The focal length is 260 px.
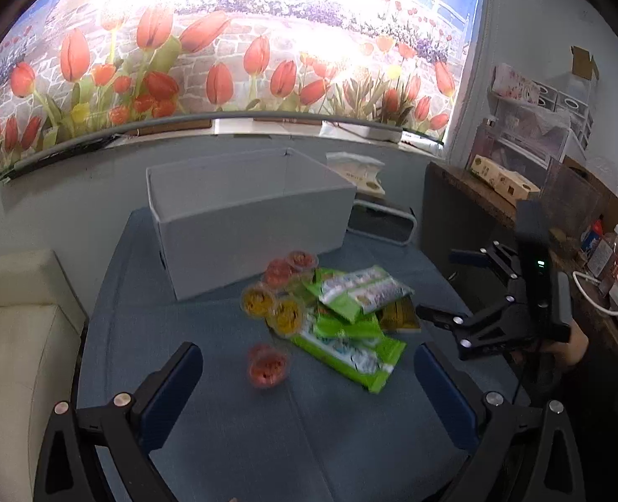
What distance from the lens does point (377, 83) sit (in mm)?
579

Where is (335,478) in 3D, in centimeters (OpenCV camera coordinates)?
(2.4, 20.6, 16.4)

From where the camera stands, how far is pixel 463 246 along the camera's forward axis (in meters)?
1.129

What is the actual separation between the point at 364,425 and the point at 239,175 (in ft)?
1.499

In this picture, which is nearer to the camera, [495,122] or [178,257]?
[178,257]

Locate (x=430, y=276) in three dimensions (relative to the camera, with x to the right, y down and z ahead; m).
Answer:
(0.221, 0.043, 0.429)

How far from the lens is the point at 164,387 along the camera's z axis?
70mm

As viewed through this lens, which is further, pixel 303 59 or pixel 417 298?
pixel 303 59

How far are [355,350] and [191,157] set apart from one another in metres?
0.556

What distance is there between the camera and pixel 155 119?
0.434 metres

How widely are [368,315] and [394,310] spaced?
2.58 inches

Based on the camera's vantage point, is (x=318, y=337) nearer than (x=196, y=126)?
Yes

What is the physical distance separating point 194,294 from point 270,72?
1.629 ft

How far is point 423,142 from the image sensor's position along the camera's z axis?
0.793 m

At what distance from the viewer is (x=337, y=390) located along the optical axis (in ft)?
0.798

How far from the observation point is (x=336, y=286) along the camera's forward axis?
0.302 m

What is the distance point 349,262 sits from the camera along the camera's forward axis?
427 mm
